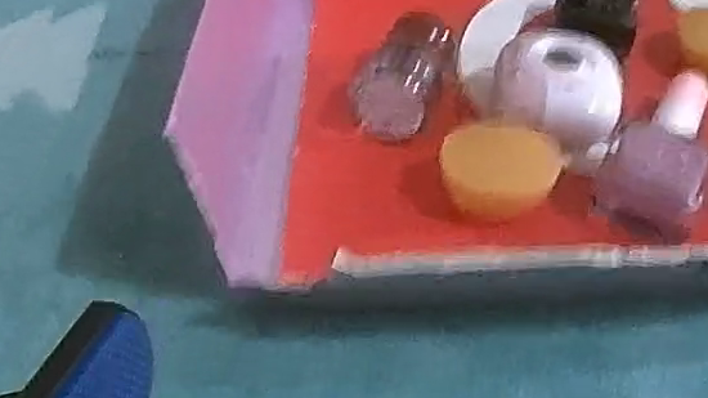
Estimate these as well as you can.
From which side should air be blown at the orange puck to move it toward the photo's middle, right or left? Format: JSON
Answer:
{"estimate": "right"}
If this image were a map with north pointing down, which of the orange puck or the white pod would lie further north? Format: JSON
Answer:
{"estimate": "the orange puck"}
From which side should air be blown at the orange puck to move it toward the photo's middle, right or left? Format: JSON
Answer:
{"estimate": "right"}
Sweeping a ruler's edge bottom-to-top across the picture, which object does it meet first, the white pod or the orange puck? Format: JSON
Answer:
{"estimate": "the orange puck"}
